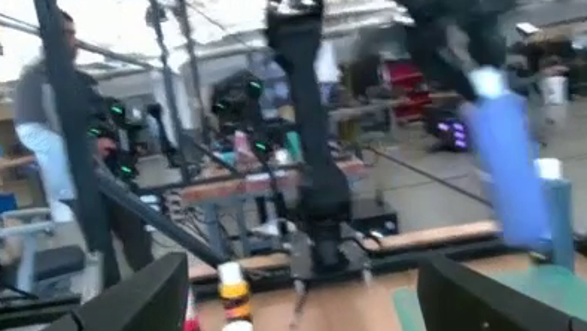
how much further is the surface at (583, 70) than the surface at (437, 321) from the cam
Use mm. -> My estimate is 4982 millimeters.
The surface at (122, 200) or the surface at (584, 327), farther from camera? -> The surface at (122, 200), I'd say.
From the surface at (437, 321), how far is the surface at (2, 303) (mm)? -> Around 915 millimeters.
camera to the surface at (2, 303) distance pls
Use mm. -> Approximately 804 millimeters.
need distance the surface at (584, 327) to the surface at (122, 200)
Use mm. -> Around 746 millimeters.
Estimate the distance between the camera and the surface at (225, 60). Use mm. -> Roughly 4810 millimeters from the viewpoint.
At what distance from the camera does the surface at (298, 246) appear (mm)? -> Roughly 869 millimeters.
